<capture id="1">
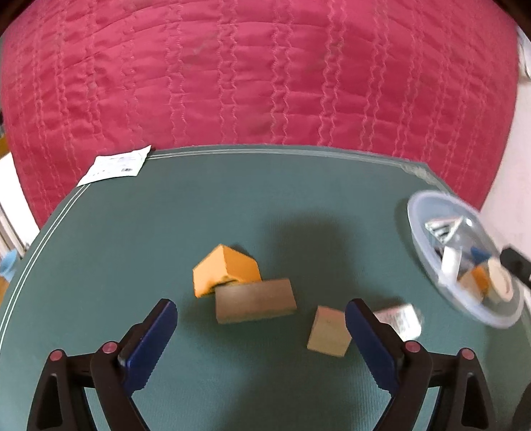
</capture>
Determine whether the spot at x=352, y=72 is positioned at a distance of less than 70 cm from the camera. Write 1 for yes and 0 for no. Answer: 1
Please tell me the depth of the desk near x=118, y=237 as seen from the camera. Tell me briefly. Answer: Estimated at 21.7 cm.
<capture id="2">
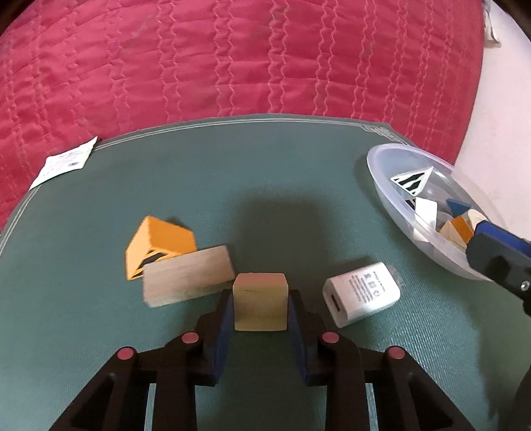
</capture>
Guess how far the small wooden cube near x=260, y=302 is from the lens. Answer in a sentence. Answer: I'd estimate 11.1 cm.
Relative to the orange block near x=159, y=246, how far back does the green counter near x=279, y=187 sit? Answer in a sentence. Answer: The green counter near x=279, y=187 sits 9.1 cm further back.
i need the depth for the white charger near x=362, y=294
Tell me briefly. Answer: About 11.3 cm from the camera.
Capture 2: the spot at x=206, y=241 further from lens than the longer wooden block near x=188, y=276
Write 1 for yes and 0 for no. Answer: 1
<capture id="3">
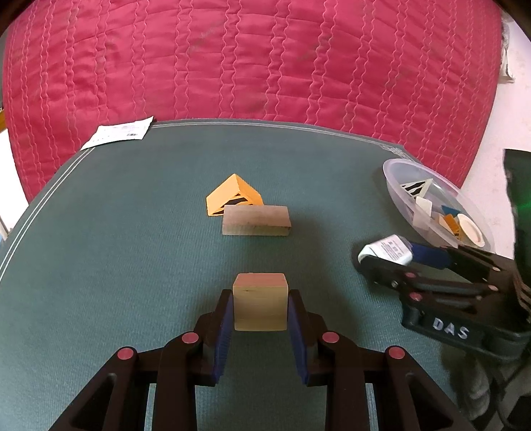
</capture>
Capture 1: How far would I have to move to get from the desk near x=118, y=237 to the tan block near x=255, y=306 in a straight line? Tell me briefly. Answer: ~18.3 cm
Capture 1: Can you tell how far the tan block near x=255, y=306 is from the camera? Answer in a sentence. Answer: I'd estimate 15.0 cm.
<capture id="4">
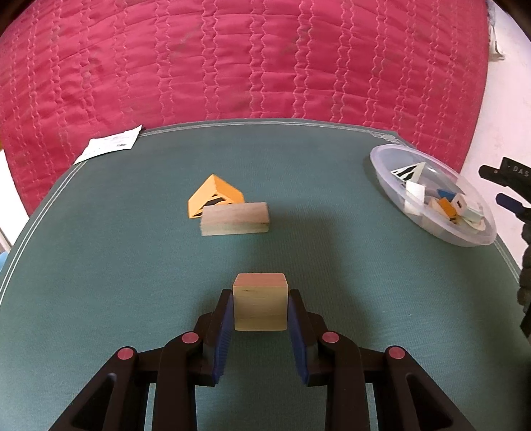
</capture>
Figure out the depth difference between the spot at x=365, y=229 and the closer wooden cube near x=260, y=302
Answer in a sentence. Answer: The spot at x=365, y=229 is farther by 9.5 cm.
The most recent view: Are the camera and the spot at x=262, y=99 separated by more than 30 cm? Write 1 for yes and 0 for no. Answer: 1
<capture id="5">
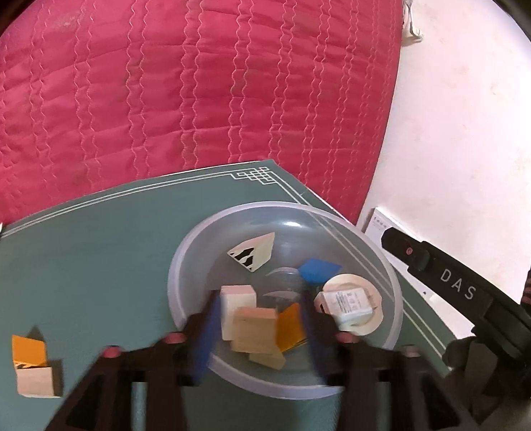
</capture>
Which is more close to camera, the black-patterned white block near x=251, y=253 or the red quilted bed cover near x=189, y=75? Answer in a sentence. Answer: The closer one is the black-patterned white block.
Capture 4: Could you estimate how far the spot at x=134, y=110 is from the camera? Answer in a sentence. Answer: The depth is 39.5 cm.
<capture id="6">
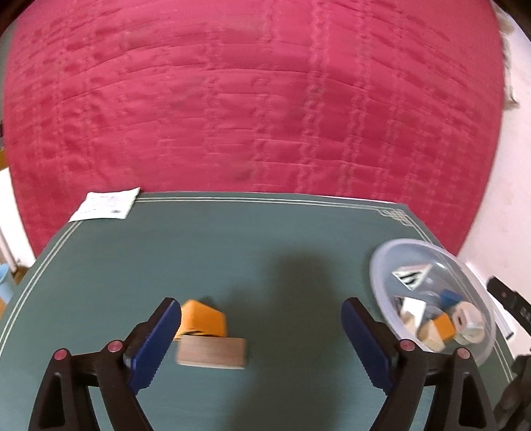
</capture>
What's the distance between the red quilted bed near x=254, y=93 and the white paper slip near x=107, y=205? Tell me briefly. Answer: ~36.4 cm
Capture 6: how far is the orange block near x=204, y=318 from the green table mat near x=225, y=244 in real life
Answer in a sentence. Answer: I'd say 13.7 cm.
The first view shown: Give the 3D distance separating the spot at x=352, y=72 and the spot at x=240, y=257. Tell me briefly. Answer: Around 41.3 cm.
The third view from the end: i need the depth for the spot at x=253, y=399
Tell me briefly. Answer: Approximately 9.4 cm.
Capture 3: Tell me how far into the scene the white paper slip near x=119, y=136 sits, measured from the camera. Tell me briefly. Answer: Depth: 34.2 cm.
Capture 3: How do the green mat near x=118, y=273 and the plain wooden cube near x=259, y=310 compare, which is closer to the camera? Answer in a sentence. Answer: I'd say the plain wooden cube.
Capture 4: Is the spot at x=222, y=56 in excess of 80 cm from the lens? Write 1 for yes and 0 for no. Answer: 0
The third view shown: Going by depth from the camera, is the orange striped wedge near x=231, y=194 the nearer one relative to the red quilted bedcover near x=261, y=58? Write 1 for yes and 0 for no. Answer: 1
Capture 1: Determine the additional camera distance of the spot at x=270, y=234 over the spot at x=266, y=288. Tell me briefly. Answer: By about 6.9 cm.
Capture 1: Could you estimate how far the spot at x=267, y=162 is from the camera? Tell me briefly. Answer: Depth: 35.7 cm.
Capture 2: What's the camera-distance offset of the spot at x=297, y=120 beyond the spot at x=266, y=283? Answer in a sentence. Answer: The spot at x=297, y=120 is 26.7 cm farther back.
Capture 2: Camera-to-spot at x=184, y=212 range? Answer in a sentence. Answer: I'd estimate 18.9 cm.
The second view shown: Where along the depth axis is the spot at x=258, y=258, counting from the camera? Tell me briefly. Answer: 15.6 cm from the camera.
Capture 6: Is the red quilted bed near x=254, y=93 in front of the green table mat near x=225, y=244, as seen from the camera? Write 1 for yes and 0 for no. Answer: 0
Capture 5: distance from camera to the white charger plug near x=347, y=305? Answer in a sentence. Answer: It's 15.5 cm away.
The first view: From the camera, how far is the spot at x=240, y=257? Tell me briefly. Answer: Close to 18.2 cm.
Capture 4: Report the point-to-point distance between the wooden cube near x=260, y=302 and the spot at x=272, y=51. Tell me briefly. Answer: Around 48.4 cm, point to point.
